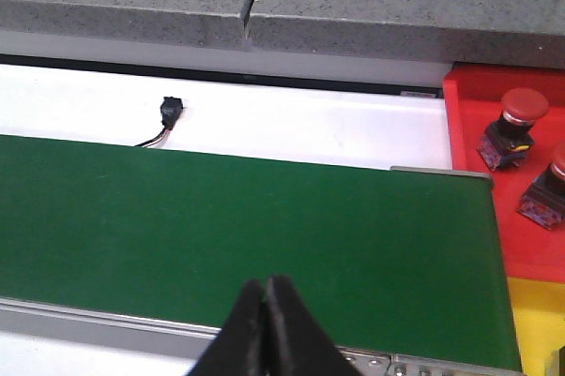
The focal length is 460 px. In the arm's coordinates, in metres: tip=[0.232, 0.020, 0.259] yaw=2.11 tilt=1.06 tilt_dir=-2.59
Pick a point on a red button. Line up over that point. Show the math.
Red button: pixel (524, 103)
Going straight down, the gripper lands: below the picture
Gap right in the picture ≈ 0.213 m
Gap up in the picture ≈ 0.261 m
Picture right, in the arm's axes = (cos(yaw), sin(yaw)) = (cos(2.11), sin(2.11)) = (-0.513, 0.858)
Picture up, in the arm's axes = (-sin(yaw), cos(yaw)) = (-0.858, -0.513)
Move = gap right · picture right + gap up · picture up = 0.213 · (-0.513, 0.858) + 0.261 · (-0.858, -0.513) = (-0.333, 0.049) m
Target = tip + move = (0.232, 0.020) + (-0.333, 0.049) = (-0.101, 0.069) m
Length of the move = √((-0.333)² + 0.049²) = 0.337 m
Lined up before moving (within 0.02 m)? 0.337 ≥ 0.02, so no
